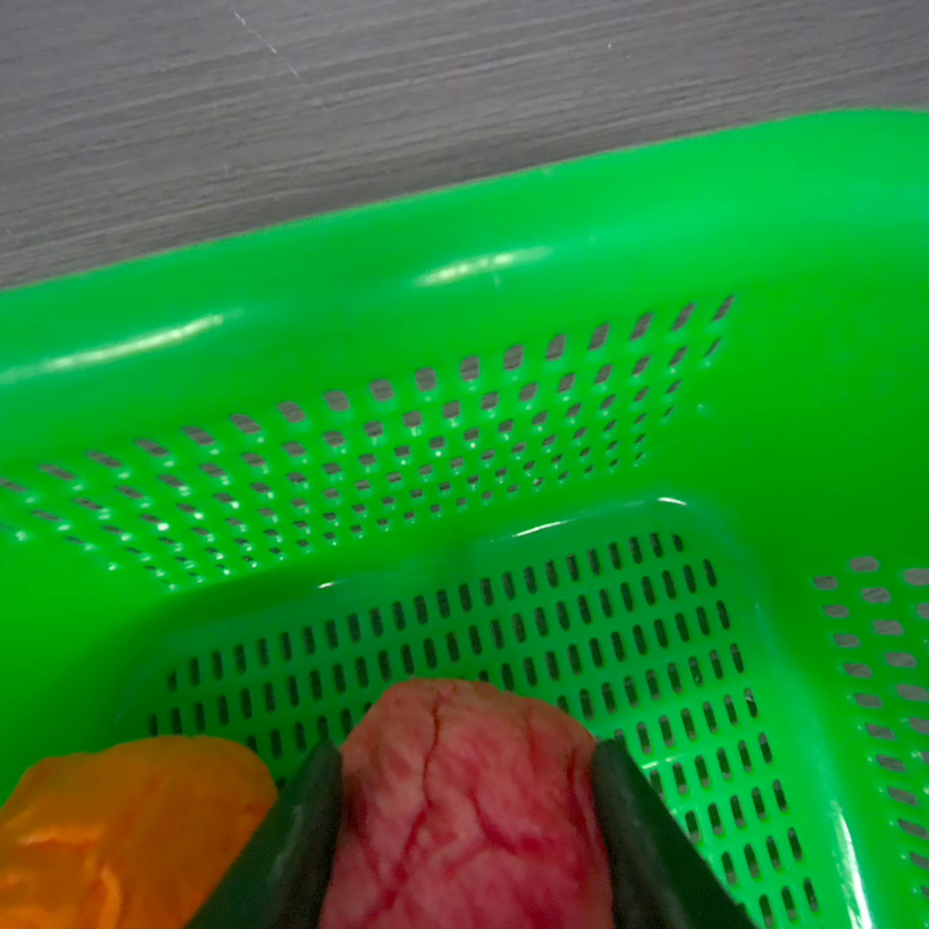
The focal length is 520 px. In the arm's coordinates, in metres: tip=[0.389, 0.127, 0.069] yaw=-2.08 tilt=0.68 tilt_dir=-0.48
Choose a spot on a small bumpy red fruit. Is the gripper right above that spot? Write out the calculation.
Small bumpy red fruit: pixel (466, 828)
Where the gripper would land: (480, 764)
Gap right in the picture ≈ -0.001 m
Gap up in the picture ≈ -0.004 m
Picture right, in the arm's axes = (cos(yaw), sin(yaw)) = (cos(-2.08), sin(-2.08)) = (-0.487, -0.873)
Picture up, in the arm's axes = (-sin(yaw), cos(yaw)) = (0.873, -0.487)
Move = gap right × picture right + gap up × picture up = -0.001 × (-0.487, -0.873) + (-0.004) × (0.873, -0.487) = (-0.003, 0.003) m
New position = tip + move = (0.389, 0.127) + (-0.003, 0.003) = (0.386, 0.130) m
Length of the move = √((-0.003)² + 0.003²) = 0.004 m
Lined up (within 0.02 m)? 0.004 < 0.02, so yes
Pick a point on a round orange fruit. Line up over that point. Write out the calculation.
Round orange fruit: pixel (104, 828)
Where the gripper would land: (480, 764)
Gap right in the picture ≈ -0.064 m
Gap up in the picture ≈ -0.010 m
Picture right, in the arm's axes = (cos(yaw), sin(yaw)) = (cos(-2.08), sin(-2.08)) = (-0.487, -0.873)
Picture up, in the arm's axes = (-sin(yaw), cos(yaw)) = (0.873, -0.487)
Move = gap right × picture right + gap up × picture up = -0.064 × (-0.487, -0.873) + (-0.010) × (0.873, -0.487) = (0.022, 0.061) m
New position = tip + move = (0.389, 0.127) + (0.022, 0.061) = (0.411, 0.188) m
Length of the move = √(0.022² + 0.061²) = 0.065 m
Lined up to begin with (within 0.02 m)? 0.065 ≥ 0.02, so no
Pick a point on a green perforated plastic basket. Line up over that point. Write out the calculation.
Green perforated plastic basket: pixel (480, 241)
Where the gripper would land: (480, 764)
Gap right in the picture ≈ 0.001 m
Gap up in the picture ≈ 0.073 m
Picture right, in the arm's axes = (cos(yaw), sin(yaw)) = (cos(-2.08), sin(-2.08)) = (-0.487, -0.873)
Picture up, in the arm's axes = (-sin(yaw), cos(yaw)) = (0.873, -0.487)
Move = gap right × picture right + gap up × picture up = 0.001 × (-0.487, -0.873) + 0.073 × (0.873, -0.487) = (0.063, -0.036) m
New position = tip + move = (0.389, 0.127) + (0.063, -0.036) = (0.452, 0.091) m
Length of the move = √(0.063² + (-0.036)²) = 0.073 m
Lined up to begin with (within 0.02 m)? 0.073 ≥ 0.02, so no
